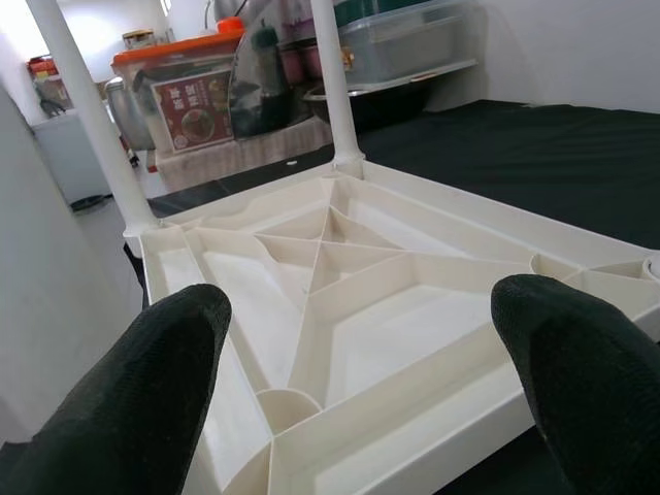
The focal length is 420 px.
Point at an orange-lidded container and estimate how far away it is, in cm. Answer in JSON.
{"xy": [176, 88], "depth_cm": 109.0}
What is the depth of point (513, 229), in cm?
37.5
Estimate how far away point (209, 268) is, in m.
0.475
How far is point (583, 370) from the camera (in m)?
0.072
